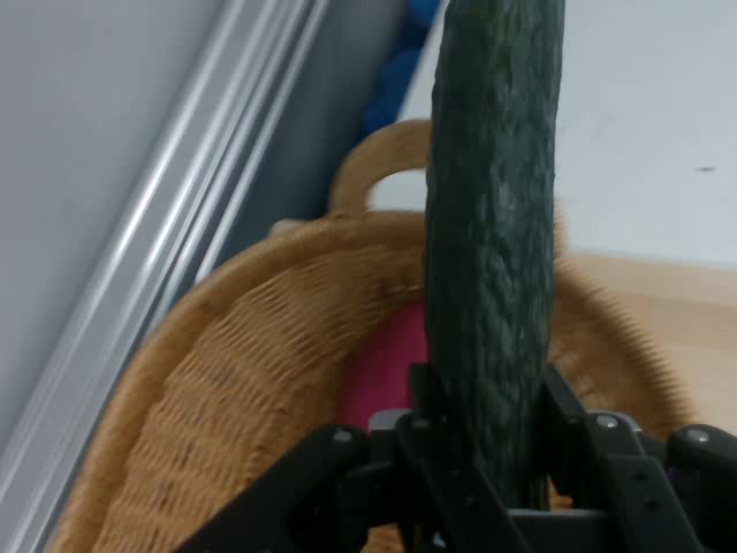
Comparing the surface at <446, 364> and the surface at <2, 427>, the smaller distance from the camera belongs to the surface at <446, 364>.
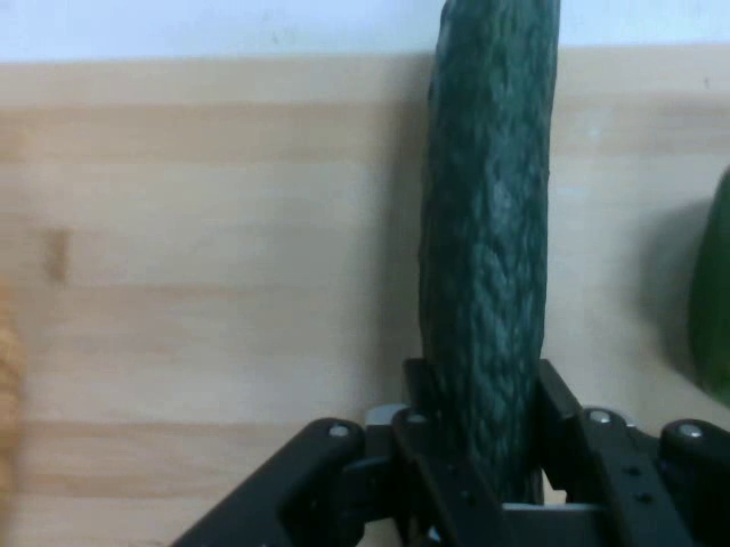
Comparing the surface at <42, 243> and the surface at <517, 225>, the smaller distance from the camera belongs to the surface at <517, 225>.
